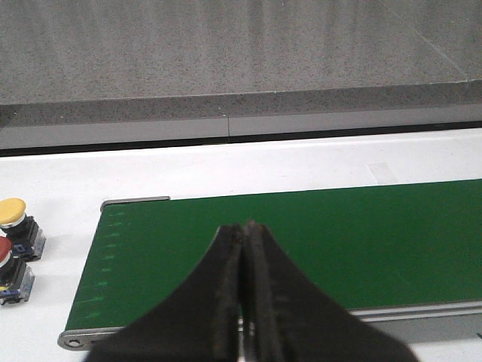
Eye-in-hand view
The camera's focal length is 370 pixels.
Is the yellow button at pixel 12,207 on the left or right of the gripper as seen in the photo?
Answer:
Left
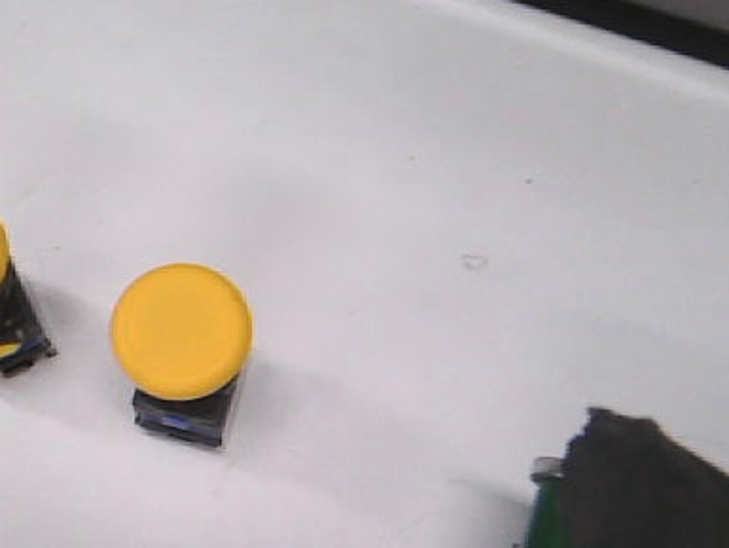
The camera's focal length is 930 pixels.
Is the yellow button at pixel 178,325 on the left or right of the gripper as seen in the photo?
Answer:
Left
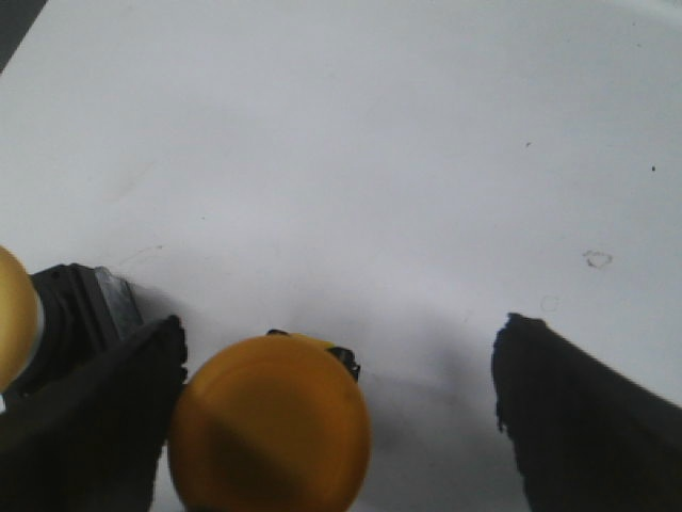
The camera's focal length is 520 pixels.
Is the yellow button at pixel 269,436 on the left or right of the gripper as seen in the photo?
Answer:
Left
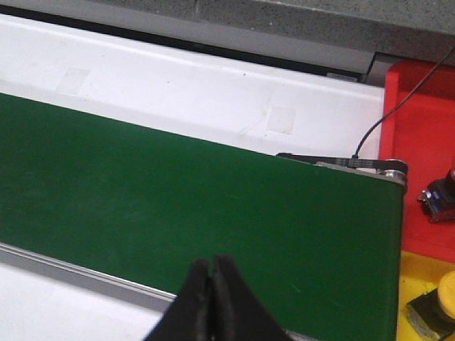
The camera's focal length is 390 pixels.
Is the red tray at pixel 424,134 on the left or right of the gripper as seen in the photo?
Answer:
Right
